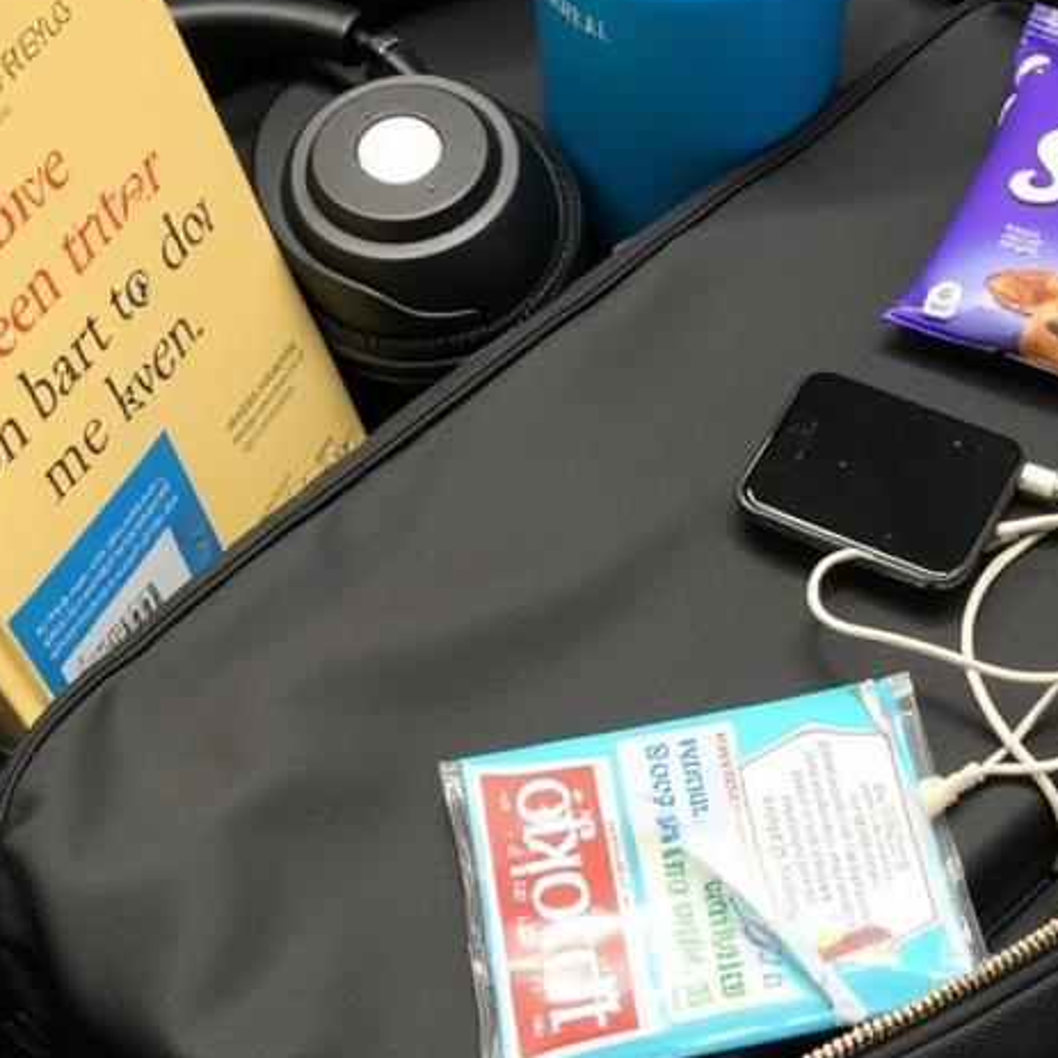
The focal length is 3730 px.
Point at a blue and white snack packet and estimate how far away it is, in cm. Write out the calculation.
Position in the image: (702, 883)
Edge pixels: (474, 940), (942, 828)
Span in the image = sqrt((942 - 474)^2 + (940 - 828)^2) = 481 px
Physical span: about 12.1 cm
Depth = focal length * physical span / span in the image = 3730 * 12.1 / 481 = 93.8 cm
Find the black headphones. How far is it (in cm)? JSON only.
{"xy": [391, 188], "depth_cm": 106.1}
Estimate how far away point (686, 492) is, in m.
1.01
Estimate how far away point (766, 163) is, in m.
1.07
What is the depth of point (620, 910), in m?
0.93
